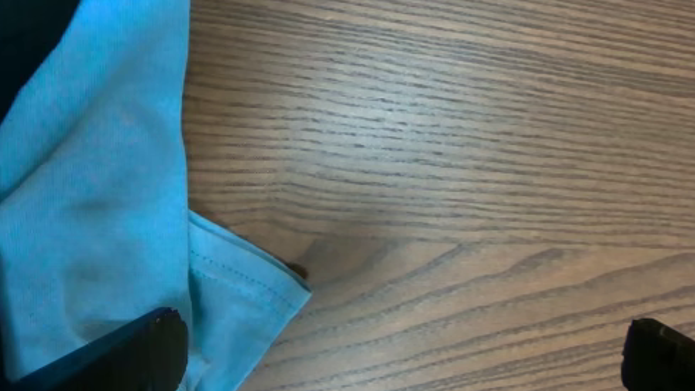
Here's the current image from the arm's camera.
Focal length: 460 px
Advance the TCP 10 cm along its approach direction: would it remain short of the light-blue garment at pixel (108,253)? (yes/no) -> No
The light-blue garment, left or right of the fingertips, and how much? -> From here, 10.5 cm to the left.
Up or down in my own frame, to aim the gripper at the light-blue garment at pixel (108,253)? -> You'd move down.
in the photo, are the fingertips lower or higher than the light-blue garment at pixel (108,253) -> In the photo, the fingertips appear lower than the light-blue garment at pixel (108,253).
